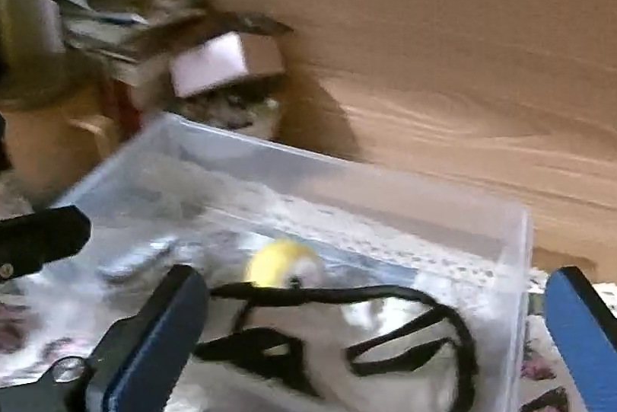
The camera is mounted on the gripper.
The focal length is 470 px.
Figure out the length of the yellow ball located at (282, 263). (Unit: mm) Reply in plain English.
The span of the yellow ball located at (282, 263) along its longest direction is 43 mm.
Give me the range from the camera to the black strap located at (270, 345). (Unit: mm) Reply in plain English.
Relative to the camera, the black strap located at (270, 345) sits at a depth of 230 mm.
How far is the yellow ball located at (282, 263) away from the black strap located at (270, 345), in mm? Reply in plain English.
The distance from the yellow ball located at (282, 263) to the black strap located at (270, 345) is 46 mm.
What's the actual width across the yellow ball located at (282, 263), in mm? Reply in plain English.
To fit around the yellow ball located at (282, 263), the fingers should spread 27 mm.
